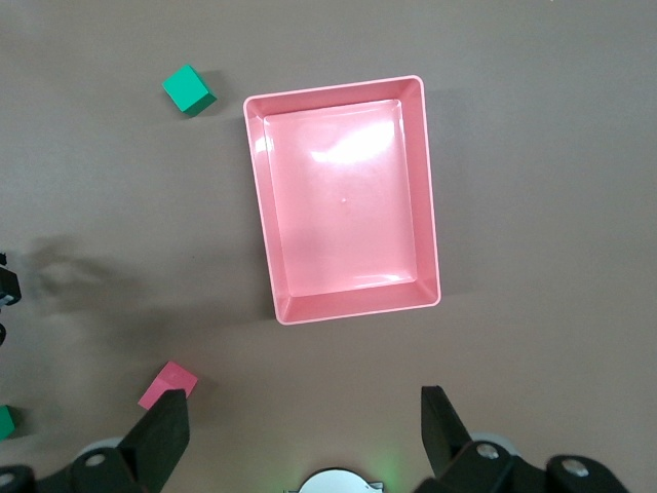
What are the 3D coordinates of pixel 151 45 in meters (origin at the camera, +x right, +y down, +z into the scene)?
(-0.272, -0.307, 0.597)

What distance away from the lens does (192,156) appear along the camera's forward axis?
629mm

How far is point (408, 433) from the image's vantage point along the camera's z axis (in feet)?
2.40

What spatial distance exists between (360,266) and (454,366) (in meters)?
0.25

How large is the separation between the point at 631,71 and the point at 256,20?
23.15 inches

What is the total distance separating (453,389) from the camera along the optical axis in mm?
715

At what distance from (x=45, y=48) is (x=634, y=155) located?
0.94 m

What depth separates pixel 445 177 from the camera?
25.31 inches

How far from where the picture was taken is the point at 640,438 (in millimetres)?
740

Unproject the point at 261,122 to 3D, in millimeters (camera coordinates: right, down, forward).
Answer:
(-107, -192, 607)

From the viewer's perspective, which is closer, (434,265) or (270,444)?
(434,265)

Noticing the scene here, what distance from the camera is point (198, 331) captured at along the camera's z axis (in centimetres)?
68.4

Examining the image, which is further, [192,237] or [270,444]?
[270,444]

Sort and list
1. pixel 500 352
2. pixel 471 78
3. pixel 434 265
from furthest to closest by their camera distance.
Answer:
pixel 500 352 > pixel 471 78 > pixel 434 265

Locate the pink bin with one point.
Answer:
[431,184]

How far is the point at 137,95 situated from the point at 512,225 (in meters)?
0.64

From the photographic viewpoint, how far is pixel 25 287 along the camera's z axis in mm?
663

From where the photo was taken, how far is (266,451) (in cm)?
73.2
